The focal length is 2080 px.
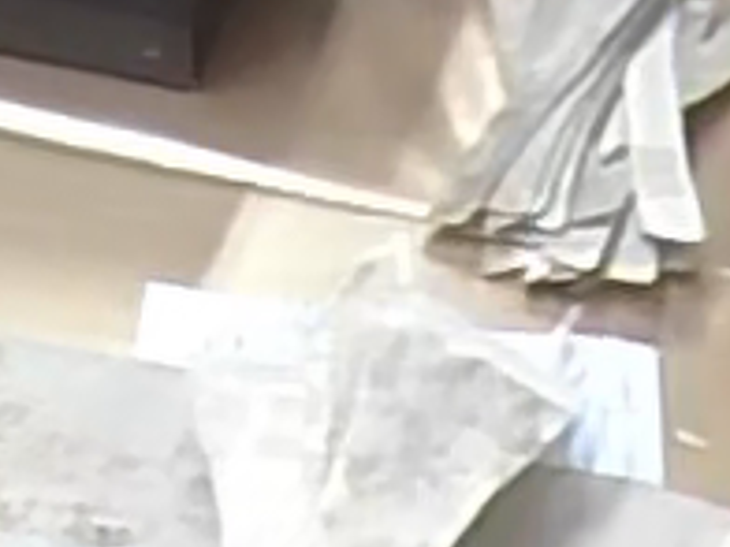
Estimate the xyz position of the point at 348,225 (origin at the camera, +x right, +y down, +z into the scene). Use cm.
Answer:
(-0.6, -1.5, 65.9)

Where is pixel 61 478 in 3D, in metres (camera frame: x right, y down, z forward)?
(-0.083, 0.056, 0.560)

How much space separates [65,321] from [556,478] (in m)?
0.152

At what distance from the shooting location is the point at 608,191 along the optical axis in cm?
65.5

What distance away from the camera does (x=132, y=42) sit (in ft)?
2.310

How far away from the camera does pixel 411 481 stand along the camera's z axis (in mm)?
523

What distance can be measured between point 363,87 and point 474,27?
48 mm

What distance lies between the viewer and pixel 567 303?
62.2 cm

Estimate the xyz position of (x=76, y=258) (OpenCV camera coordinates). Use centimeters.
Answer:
(-8.9, -0.5, 64.1)

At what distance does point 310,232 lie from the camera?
2.163ft

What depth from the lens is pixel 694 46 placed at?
74.6 cm

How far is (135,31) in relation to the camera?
2.311 feet

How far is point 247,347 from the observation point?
1.965 feet

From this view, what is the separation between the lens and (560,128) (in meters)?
0.666
